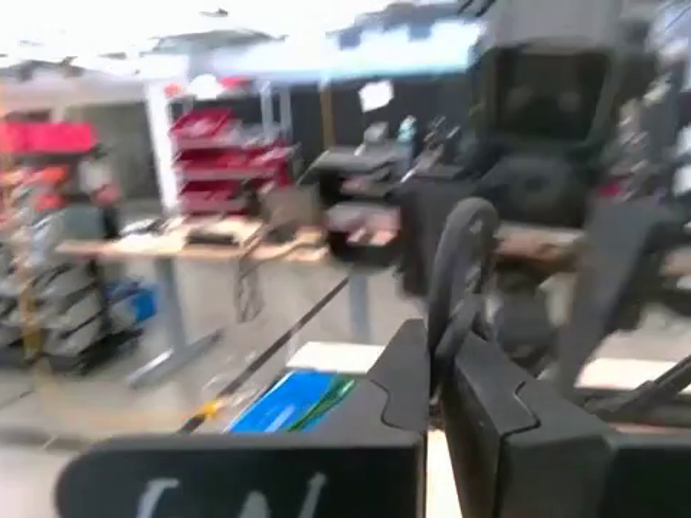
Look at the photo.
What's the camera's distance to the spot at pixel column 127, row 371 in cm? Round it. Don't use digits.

Two hundred eighty centimetres

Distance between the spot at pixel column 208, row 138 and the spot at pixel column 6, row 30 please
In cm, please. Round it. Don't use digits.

One hundred sixty-five centimetres

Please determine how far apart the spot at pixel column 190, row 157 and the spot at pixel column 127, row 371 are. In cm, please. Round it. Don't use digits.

Two hundred sixty-nine centimetres

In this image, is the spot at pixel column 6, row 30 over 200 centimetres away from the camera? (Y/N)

Y

